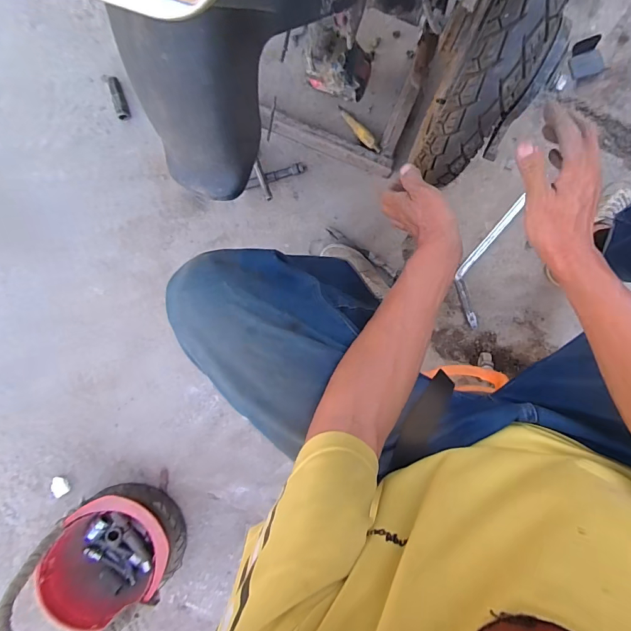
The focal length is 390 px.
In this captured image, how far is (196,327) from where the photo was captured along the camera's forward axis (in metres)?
0.41

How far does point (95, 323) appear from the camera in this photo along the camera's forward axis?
88.1 cm

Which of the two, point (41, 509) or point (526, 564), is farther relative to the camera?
point (41, 509)

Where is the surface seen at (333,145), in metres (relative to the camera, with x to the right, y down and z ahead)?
(0.040, -0.344, 0.826)

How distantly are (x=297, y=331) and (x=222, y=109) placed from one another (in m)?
0.21

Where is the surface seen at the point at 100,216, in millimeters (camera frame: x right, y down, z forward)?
(-447, -204, 880)

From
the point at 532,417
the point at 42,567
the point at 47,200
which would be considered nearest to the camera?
the point at 532,417

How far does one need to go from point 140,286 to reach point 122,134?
1.026 ft

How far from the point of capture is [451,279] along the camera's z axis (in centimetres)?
46.1

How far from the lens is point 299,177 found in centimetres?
84.5

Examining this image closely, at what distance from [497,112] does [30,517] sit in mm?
1197

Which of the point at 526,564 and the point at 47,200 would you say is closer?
the point at 526,564

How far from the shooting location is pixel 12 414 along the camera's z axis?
890mm

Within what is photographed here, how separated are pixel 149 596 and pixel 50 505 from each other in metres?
0.34

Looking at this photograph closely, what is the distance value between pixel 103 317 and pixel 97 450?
11.75 inches

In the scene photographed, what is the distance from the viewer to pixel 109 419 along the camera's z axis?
0.89m

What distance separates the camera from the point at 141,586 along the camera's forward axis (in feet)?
2.70

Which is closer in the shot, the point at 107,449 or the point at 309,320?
the point at 309,320

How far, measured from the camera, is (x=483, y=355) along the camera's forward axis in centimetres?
82.0

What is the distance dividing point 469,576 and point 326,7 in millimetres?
451

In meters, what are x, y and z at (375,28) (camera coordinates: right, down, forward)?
(0.123, -0.565, 0.810)

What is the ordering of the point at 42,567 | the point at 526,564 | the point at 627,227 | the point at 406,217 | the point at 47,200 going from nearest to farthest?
the point at 526,564, the point at 406,217, the point at 627,227, the point at 42,567, the point at 47,200

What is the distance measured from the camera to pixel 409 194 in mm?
490
